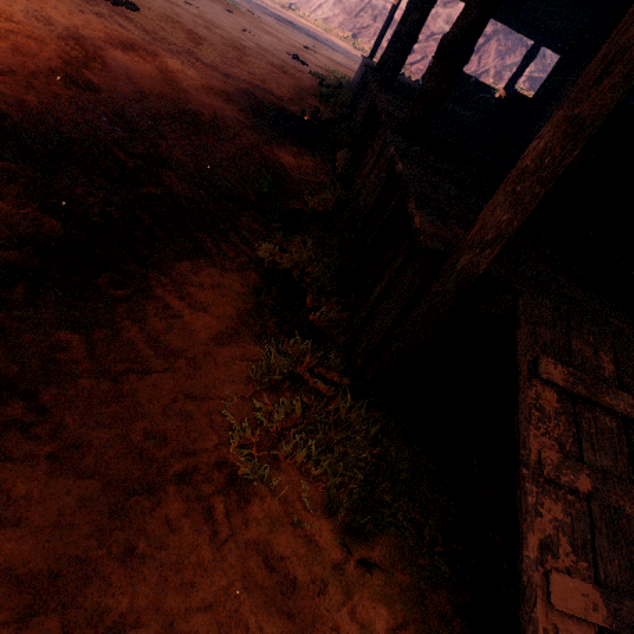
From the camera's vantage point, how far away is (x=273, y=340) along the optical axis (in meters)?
2.68

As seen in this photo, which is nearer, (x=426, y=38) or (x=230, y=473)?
(x=230, y=473)

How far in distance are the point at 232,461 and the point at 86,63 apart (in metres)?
5.34

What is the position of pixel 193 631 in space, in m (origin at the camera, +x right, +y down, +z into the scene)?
(-0.40, 0.99, 1.46)

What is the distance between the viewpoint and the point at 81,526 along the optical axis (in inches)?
59.7

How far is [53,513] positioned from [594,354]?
2452 millimetres

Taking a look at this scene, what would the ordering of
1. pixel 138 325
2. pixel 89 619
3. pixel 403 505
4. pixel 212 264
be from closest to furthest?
pixel 89 619 → pixel 403 505 → pixel 138 325 → pixel 212 264

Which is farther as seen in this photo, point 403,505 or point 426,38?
point 426,38

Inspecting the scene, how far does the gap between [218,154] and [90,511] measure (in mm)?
3866

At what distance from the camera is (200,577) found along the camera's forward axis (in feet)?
5.20

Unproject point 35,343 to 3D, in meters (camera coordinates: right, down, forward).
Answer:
(-1.27, 0.12, 1.93)

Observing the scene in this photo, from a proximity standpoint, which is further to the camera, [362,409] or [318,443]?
[362,409]

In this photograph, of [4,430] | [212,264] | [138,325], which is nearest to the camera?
[4,430]

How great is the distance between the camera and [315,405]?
7.64ft

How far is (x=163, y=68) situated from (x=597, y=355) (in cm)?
655

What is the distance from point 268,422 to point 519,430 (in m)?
1.12

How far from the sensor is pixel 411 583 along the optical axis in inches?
76.5

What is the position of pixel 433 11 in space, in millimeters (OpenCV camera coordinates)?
(10353, -27440, 38580)

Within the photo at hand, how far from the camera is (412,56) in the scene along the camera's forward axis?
37.8 metres

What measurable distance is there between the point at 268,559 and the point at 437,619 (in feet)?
2.40

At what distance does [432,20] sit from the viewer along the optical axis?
38416 mm

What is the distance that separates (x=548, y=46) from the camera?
1329 cm

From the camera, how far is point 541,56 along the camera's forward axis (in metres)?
41.1
